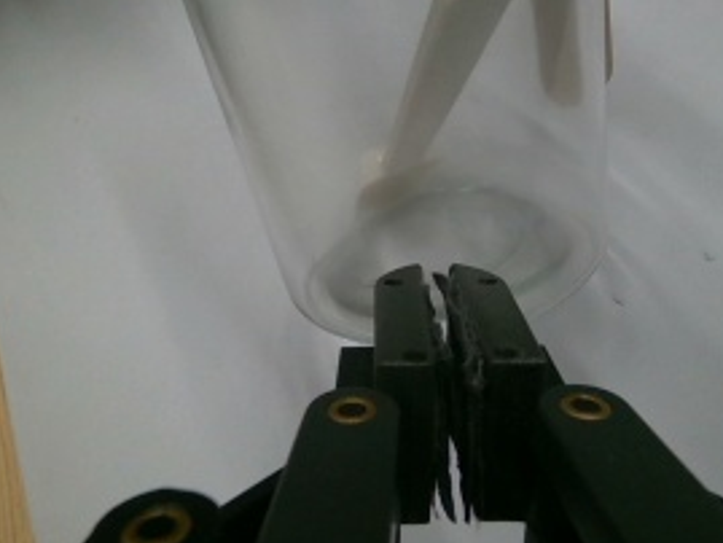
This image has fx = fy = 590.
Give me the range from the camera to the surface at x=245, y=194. 7.8 inches
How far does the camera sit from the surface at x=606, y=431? 2.4 inches
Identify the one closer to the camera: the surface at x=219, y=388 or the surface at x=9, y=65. the surface at x=219, y=388
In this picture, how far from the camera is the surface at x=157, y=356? 6.8 inches
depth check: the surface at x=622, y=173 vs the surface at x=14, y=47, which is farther the surface at x=14, y=47
